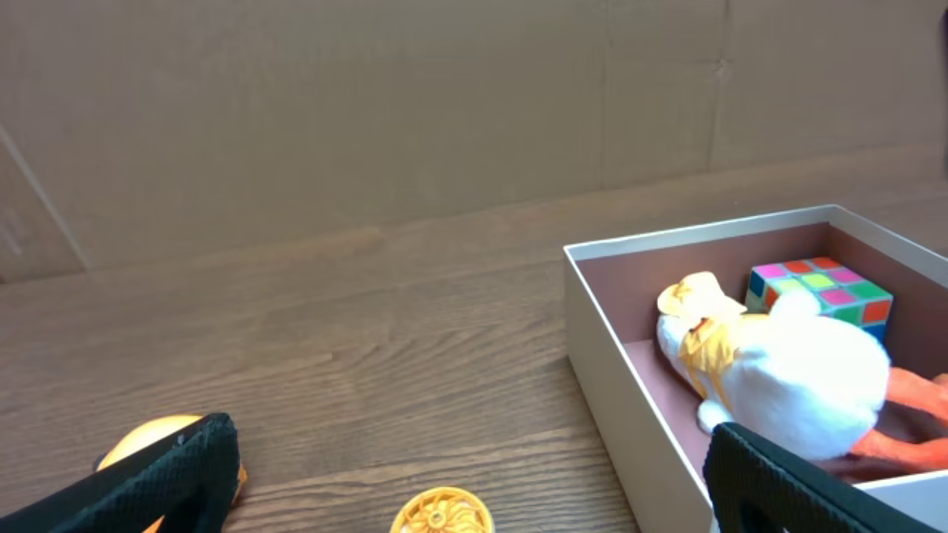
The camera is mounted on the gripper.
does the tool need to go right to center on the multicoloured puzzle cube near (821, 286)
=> yes
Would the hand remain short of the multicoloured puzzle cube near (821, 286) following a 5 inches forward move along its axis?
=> yes
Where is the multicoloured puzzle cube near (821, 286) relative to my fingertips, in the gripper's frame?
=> 8.5 inches right, 2.7 inches down and 7.6 inches forward
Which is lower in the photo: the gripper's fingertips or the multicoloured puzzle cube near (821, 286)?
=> the gripper's fingertips
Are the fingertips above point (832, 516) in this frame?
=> yes
